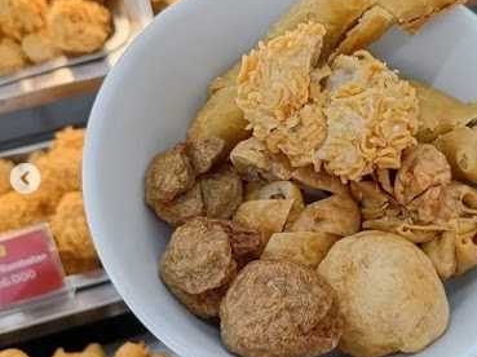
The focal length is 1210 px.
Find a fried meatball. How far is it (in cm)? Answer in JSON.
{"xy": [279, 314], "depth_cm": 42.4}
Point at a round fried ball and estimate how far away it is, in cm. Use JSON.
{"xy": [385, 295], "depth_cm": 43.7}
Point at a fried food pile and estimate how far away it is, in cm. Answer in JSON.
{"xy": [335, 181], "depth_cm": 46.5}
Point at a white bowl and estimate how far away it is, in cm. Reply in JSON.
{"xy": [176, 97], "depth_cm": 48.8}
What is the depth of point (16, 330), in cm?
68.6
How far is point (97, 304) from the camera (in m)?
0.70
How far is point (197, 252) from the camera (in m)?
0.44
